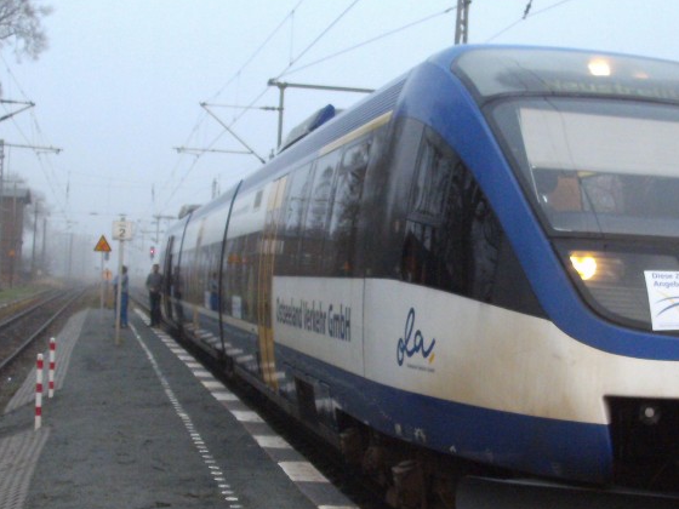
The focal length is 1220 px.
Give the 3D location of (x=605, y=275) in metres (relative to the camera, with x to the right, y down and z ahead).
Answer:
(1.29, 0.10, 5.85)

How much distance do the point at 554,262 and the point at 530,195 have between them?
1.46 feet

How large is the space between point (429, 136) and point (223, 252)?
1003 cm

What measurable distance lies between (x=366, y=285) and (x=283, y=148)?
6.38m

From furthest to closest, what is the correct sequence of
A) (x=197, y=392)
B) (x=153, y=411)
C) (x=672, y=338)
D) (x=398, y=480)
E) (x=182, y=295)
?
(x=182, y=295)
(x=197, y=392)
(x=153, y=411)
(x=398, y=480)
(x=672, y=338)

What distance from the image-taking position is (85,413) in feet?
45.7

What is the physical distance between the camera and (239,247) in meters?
15.2

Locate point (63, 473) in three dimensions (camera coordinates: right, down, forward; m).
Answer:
(-2.17, 1.74, 9.94)

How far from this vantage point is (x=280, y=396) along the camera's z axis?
11.6 meters

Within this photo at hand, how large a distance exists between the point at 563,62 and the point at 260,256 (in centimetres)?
646

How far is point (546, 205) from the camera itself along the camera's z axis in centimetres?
609

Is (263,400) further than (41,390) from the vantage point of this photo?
Yes

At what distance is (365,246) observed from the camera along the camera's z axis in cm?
795

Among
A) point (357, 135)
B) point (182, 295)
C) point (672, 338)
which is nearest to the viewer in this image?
point (672, 338)

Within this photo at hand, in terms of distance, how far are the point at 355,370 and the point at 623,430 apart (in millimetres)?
2430

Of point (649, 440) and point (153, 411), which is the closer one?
point (649, 440)

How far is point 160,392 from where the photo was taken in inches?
654

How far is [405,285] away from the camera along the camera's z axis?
23.0ft

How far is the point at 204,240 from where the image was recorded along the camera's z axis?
66.5ft

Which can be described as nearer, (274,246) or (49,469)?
(49,469)

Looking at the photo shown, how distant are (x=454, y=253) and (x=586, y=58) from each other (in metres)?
1.70

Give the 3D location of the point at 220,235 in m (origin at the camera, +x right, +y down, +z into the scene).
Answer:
(-1.68, -0.26, 17.69)

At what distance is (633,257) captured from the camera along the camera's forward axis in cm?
593
